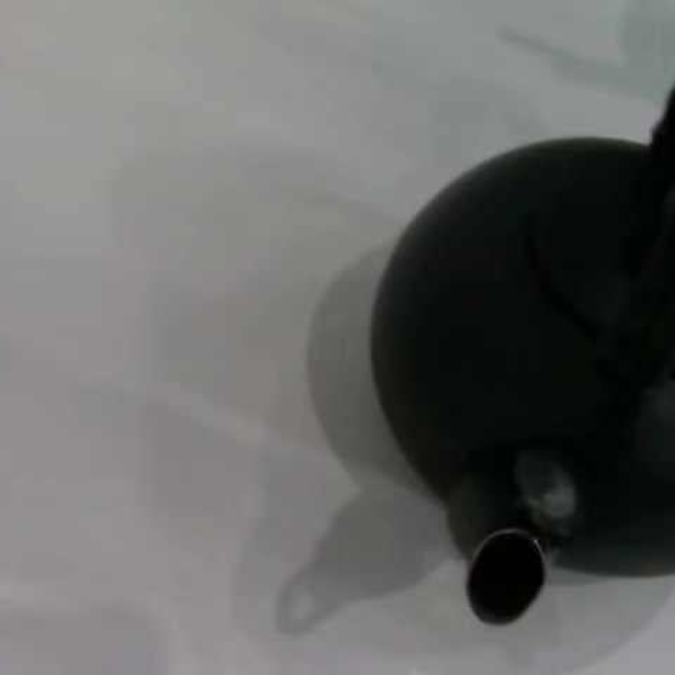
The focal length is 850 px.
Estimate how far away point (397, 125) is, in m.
0.370
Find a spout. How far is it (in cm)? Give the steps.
Location: (508, 570)
Edges: (470, 569), (543, 583)
Apparent size = sqrt((543 - 470)^2 + (583 - 569)^2) = 74 px
Physical size: about 1.4 cm
Depth = focal length * physical size / apparent size = 850 * 1.4 / 74 = 16.1 cm
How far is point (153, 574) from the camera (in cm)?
25.0
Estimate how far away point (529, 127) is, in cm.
38.0
